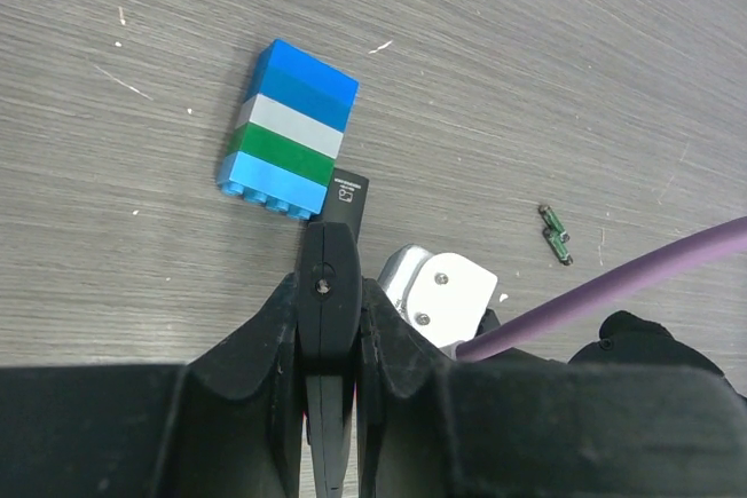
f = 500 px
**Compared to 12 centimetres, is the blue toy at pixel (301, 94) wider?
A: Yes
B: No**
B

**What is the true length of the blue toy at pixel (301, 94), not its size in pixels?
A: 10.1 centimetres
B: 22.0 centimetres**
A

